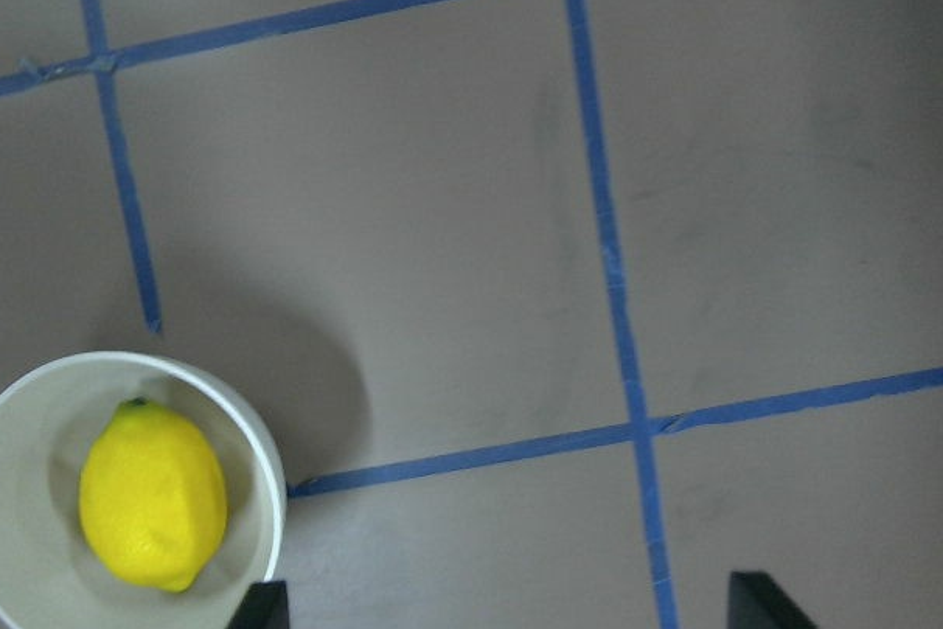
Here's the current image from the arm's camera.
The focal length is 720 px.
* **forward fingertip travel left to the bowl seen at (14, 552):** 0.178 meters
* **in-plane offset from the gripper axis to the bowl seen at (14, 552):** left 0.222 meters, down 0.068 meters
